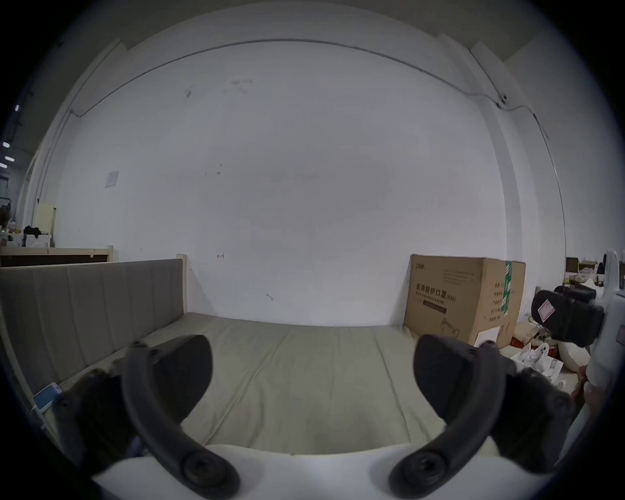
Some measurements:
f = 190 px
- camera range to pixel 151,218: 101.3 cm
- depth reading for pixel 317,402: 43.9 cm
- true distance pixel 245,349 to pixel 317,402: 41.7 cm
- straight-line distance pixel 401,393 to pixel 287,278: 85.0 cm
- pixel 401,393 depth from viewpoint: 45.6 cm
